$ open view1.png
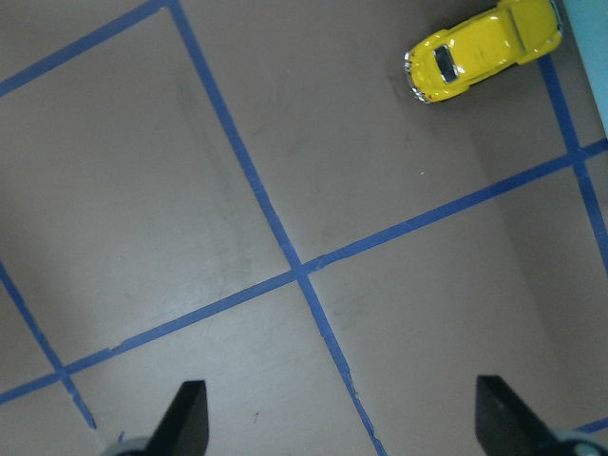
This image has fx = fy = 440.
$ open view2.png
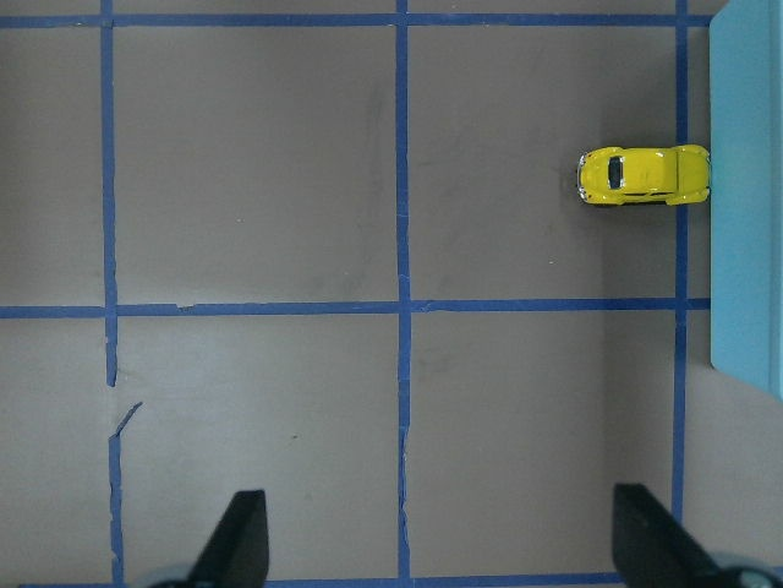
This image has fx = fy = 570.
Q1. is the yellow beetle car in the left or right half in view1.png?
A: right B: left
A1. A

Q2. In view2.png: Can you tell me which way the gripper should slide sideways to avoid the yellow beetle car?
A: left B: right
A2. A

